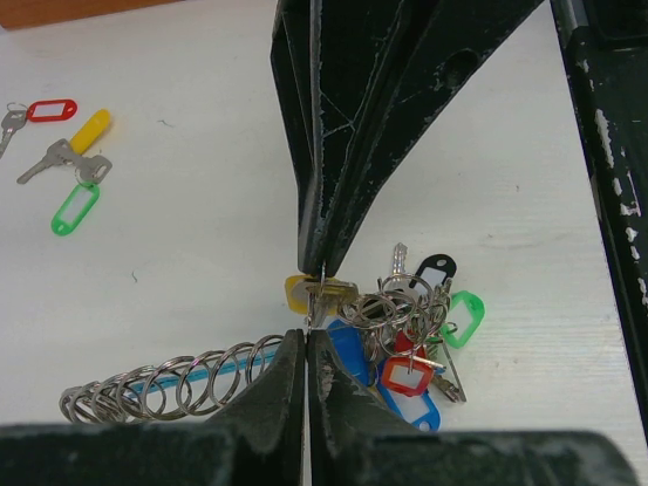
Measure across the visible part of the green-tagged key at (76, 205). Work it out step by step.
Real span ≈ 4.8 cm
Endpoints: (56, 234), (93, 183)
Apparent span = sqrt((93 - 56)^2 + (234 - 183)^2) = 63 px
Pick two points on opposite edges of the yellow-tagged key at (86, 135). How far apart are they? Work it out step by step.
Real span ≈ 4.1 cm
Endpoints: (74, 149), (108, 112)
Apparent span = sqrt((108 - 74)^2 + (149 - 112)^2) = 50 px
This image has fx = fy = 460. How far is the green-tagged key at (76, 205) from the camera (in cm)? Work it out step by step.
Distance = focal length * real span / apparent span = 460 * 4.8 / 63 = 35.0 cm
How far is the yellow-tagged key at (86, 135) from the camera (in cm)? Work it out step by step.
Distance = focal length * real span / apparent span = 460 * 4.1 / 50 = 37.7 cm
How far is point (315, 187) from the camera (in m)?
0.12
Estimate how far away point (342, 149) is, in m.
0.11
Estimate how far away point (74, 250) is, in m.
0.34
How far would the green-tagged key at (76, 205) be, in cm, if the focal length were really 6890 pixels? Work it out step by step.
Distance = focal length * real span / apparent span = 6890 * 4.8 / 63 = 525.0 cm
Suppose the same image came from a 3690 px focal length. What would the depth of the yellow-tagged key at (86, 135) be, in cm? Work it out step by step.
Distance = focal length * real span / apparent span = 3690 * 4.1 / 50 = 302.6 cm
